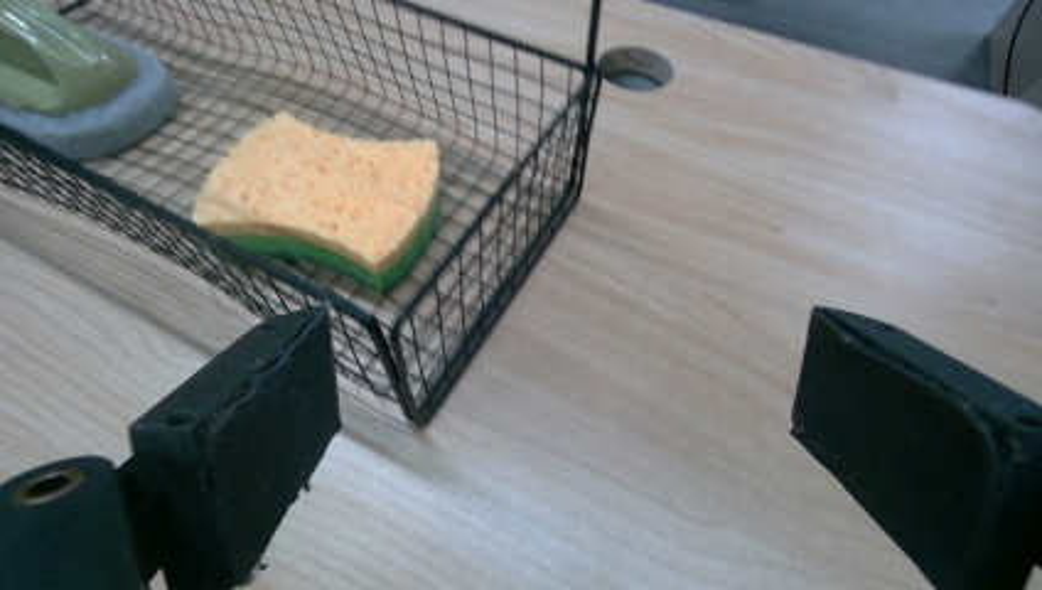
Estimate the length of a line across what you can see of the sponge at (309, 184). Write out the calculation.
Physical span ~ 10.2 cm
Edges: (225, 157), (435, 226)
Span in pixels = sqrt((435 - 225)**2 + (226 - 157)**2) = 221 px
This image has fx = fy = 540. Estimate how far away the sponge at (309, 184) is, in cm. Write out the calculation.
Depth = focal length * physical span / span in pixels = 540 * 10.2 / 221 = 24.9 cm
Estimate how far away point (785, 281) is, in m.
0.25
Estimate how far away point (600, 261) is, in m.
0.25
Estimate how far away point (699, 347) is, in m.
0.23
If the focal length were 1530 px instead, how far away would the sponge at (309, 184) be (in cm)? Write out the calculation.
Depth = focal length * physical span / span in pixels = 1530 * 10.2 / 221 = 70.6 cm
